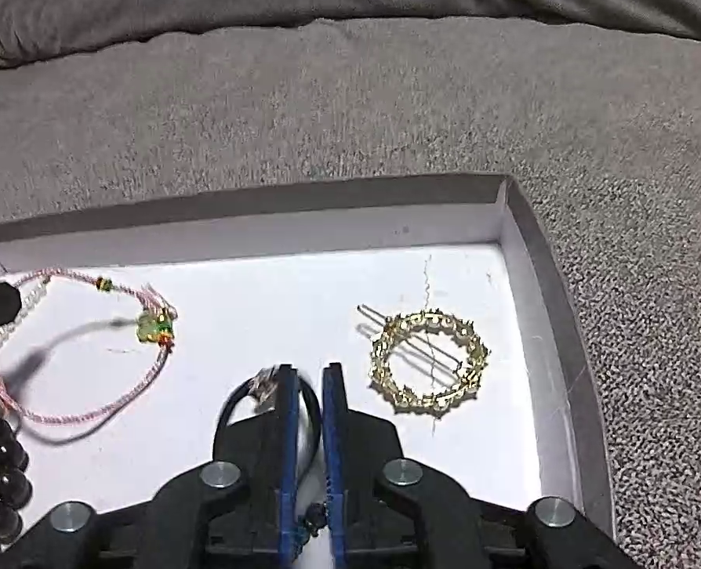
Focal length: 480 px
Q1. Give the pixel coordinates of the white shallow box.
A1. [554, 299]

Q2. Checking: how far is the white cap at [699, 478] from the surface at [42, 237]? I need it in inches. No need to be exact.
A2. The camera can't see the white cap from here.

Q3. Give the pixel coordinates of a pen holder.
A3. I can't see the pen holder here.

Q4. Depth reading at the surface at [634, 226]? I need it in inches. No need to be exact.
A4. I'd estimate 8 in.

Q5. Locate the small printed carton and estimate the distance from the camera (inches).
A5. This image doesn't seem to have a small printed carton in it.

